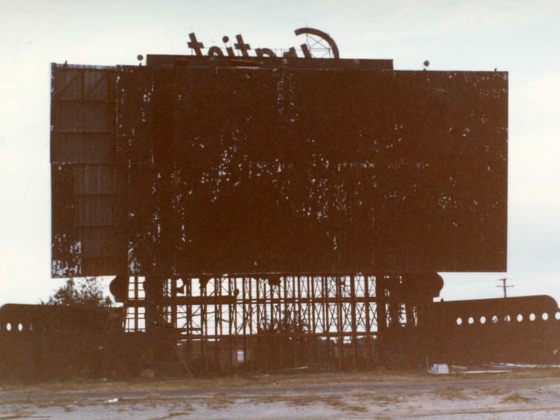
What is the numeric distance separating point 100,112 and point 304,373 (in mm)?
16090

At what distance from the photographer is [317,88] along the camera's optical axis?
45364mm

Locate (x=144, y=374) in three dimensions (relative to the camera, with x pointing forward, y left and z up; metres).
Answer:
(43.88, 6.42, -7.83)

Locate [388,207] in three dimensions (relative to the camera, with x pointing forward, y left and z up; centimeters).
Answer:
(4574, -538, 13)

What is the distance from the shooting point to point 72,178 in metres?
44.5

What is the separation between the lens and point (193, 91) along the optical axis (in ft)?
147

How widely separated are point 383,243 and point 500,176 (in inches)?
270

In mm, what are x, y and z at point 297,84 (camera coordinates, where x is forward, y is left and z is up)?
(45260, -869, 6139)

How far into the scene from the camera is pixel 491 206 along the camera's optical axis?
4642cm

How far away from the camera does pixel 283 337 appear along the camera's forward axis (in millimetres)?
47191

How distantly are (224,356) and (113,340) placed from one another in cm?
904

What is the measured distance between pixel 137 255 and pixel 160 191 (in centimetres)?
327

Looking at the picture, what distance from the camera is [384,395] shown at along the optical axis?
94.7 ft

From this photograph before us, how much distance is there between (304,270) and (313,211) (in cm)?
292

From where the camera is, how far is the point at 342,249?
4563cm

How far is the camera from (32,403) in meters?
29.0

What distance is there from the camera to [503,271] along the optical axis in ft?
155

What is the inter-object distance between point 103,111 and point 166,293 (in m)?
9.81
